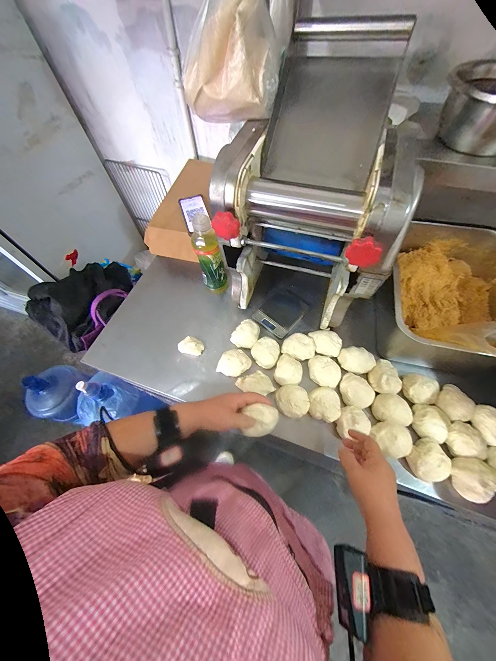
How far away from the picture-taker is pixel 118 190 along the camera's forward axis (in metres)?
1.119

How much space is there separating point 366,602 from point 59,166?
50.81 inches

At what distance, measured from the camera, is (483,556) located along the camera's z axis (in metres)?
0.977

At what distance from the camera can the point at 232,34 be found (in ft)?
1.065

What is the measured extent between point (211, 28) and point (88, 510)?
24.13 inches

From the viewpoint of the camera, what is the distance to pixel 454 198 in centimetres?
70.7

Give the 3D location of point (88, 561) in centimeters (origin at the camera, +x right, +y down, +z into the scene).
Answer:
(-12.3, 17.9, 18.1)

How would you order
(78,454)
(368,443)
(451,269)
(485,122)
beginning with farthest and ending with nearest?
(451,269)
(485,122)
(368,443)
(78,454)

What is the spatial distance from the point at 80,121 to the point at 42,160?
31.3 centimetres

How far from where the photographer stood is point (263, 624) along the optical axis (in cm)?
17.8

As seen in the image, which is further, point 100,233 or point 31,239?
point 100,233

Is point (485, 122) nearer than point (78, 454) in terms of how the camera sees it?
No

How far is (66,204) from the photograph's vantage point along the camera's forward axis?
37.03 inches

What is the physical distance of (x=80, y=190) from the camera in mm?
939

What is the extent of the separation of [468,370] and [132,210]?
4.857 feet

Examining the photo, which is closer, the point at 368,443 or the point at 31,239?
the point at 368,443

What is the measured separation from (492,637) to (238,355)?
1529mm

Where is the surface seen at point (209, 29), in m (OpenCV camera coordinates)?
(-0.055, -0.428, 0.333)

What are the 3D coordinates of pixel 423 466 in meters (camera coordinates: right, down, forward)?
(0.329, 0.256, 0.438)

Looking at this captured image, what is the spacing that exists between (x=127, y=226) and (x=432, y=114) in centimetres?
128.0

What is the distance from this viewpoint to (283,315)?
634mm

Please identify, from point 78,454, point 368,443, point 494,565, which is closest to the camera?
point 78,454

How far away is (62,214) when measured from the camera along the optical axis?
973 millimetres
